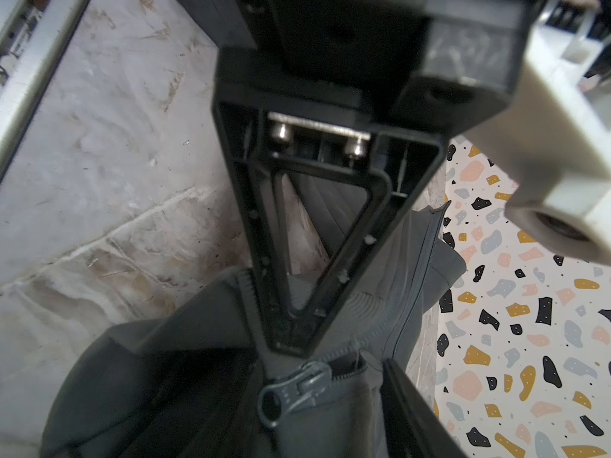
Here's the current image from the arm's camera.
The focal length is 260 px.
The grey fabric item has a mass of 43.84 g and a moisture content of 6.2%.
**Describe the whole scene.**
A black gripper reaches down from the top of the view toward a zipper on dark grey fabric. A marbled surface lies to the left, and a white surface with black, grey, pink and mustard flecks is on the right. A white part with a hole in it is at the upper right.

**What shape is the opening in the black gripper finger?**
The opening is roughly triangular, narrowing toward the tip.

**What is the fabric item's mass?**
The fabric item's mass is 43.84 g.

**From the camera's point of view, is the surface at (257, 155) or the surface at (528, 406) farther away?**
surface at (528, 406)

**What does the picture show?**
A black robotic gripper is positioned over a dark grey fabric item with a metal zipper, lying near a marbled surface and a terrazzo-patterned one.

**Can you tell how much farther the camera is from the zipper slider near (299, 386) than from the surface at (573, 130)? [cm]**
2.6

